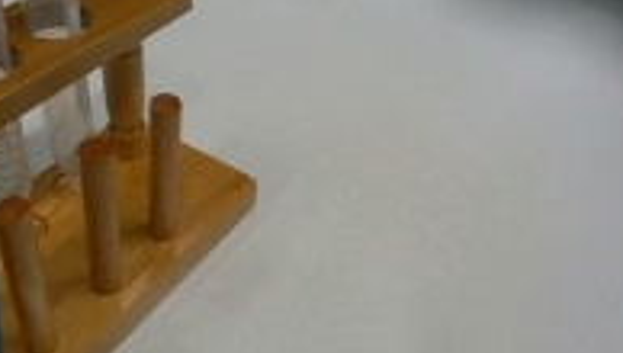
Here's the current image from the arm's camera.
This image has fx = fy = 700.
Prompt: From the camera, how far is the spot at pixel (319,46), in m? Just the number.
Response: 0.381

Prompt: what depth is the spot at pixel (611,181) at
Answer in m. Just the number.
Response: 0.325

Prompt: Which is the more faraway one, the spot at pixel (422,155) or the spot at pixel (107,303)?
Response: spot at pixel (422,155)

